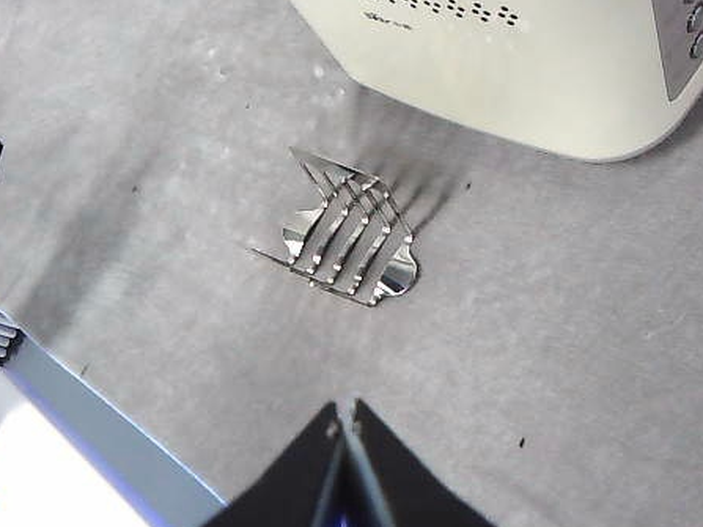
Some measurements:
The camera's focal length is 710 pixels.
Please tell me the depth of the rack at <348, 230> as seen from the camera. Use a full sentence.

The depth at the rack at <348, 230> is 48.5 centimetres.

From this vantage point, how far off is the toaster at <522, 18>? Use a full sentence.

The image puts the toaster at <522, 18> at a depth of 30.7 centimetres.

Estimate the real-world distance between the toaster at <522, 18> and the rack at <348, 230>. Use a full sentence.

As the crow flies, the toaster at <522, 18> to the rack at <348, 230> is 21.0 centimetres.

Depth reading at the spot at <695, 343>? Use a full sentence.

Relative to the camera, the spot at <695, 343> sits at a depth of 36.3 centimetres.

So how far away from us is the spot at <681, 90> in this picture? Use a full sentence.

The distance from the camera to the spot at <681, 90> is 36.8 centimetres.

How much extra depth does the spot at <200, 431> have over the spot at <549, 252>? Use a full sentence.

The depth gap between the spot at <549, 252> and the farther spot at <200, 431> is 6.7 centimetres.

